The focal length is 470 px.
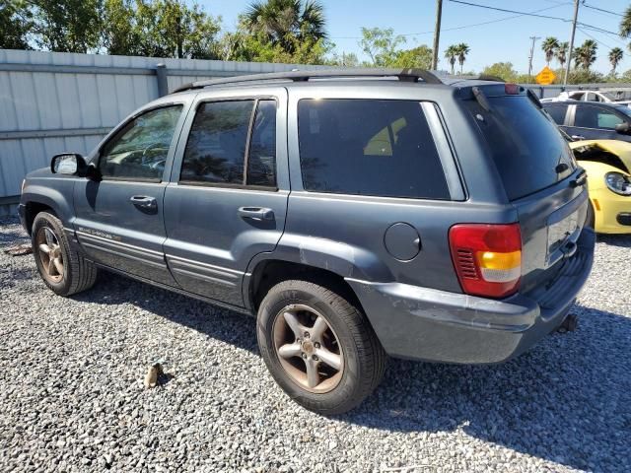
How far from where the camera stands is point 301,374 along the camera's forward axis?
2.71 metres

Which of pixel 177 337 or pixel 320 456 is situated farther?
pixel 177 337

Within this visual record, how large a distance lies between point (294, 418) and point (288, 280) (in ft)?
2.53

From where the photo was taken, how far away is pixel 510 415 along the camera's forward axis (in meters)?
2.60

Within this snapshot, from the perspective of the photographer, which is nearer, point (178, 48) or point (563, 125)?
point (563, 125)

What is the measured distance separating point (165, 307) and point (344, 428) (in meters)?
2.13

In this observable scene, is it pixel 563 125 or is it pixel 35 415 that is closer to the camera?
pixel 35 415

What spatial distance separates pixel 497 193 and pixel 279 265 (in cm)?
125

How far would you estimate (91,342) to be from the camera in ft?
11.3

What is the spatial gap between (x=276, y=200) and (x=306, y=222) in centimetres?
24

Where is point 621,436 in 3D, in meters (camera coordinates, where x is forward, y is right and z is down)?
(2.42, 1.59, 1.03)

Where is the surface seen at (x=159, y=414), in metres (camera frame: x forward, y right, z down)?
(2.64, -0.88, 1.01)

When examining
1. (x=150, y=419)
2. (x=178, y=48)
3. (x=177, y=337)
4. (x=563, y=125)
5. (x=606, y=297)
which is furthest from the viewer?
(x=178, y=48)

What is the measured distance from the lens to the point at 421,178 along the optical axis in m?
2.17

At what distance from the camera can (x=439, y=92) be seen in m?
2.21

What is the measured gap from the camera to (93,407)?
269 centimetres

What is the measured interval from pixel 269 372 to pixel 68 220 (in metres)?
2.26

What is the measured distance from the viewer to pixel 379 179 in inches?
89.7

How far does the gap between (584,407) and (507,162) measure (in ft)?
5.04

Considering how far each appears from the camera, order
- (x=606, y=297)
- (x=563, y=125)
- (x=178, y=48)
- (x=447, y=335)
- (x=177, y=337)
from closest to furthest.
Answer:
(x=447, y=335), (x=177, y=337), (x=606, y=297), (x=563, y=125), (x=178, y=48)

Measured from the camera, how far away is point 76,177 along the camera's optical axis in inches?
150

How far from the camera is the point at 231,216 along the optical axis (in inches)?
108

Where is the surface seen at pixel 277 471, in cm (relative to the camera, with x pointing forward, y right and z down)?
(224, -18, 113)
